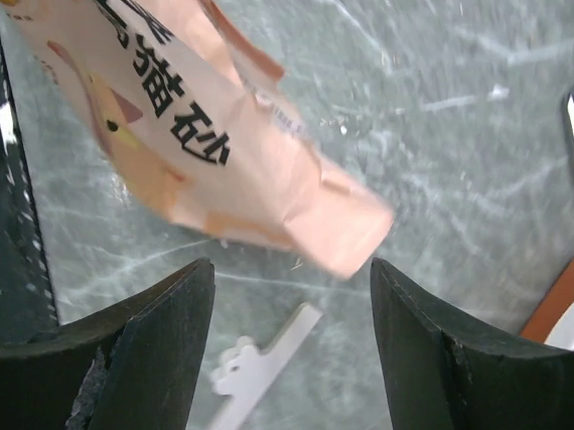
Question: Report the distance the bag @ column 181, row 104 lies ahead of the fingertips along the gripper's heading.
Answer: 61 mm

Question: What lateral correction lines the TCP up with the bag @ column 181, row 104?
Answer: 47 mm left

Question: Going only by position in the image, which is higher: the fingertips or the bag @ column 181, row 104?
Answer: the bag @ column 181, row 104

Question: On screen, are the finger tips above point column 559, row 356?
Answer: yes

